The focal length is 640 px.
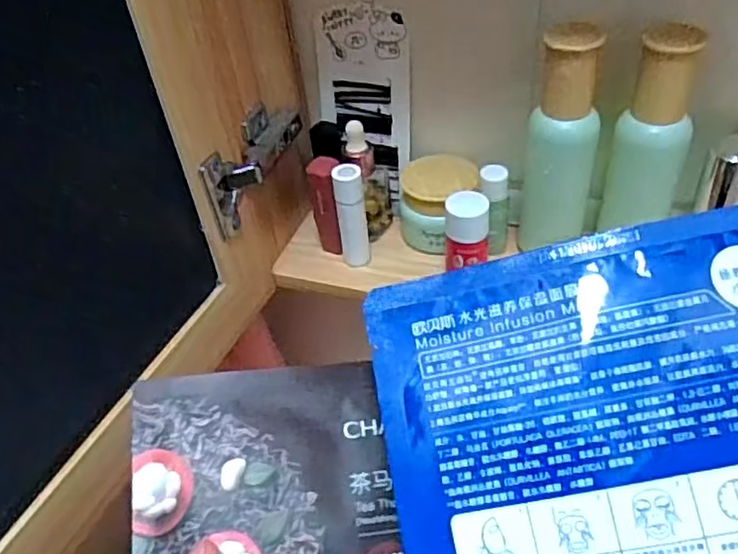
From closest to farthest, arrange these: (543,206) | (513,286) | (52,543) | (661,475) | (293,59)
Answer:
(661,475), (513,286), (52,543), (543,206), (293,59)

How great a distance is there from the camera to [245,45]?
433 millimetres

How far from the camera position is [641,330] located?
20.9cm

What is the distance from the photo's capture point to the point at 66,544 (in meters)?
0.363

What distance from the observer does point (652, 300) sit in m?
0.211

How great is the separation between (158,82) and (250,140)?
0.099m

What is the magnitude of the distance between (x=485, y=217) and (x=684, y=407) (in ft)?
0.812

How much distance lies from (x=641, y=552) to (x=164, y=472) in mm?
169

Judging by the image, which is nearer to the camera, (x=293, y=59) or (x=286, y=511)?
(x=286, y=511)

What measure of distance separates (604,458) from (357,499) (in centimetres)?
9.8

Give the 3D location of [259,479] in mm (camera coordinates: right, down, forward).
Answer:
(-42, 78, 248)

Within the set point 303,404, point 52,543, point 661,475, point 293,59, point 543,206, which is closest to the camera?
point 661,475

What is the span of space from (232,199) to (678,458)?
1.068 ft

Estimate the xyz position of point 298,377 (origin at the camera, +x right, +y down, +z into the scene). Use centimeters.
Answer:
(-3.0, 4.3, 27.2)

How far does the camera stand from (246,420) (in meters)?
0.258

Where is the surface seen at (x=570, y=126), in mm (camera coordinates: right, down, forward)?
(131, -98, 418)

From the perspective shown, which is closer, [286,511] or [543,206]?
[286,511]

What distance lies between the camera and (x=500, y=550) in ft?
0.659

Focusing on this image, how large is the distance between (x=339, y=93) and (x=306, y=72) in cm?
3.3

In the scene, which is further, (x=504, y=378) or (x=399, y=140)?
(x=399, y=140)

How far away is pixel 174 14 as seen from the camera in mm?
358

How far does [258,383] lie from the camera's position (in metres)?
0.266

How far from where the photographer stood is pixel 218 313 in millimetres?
453
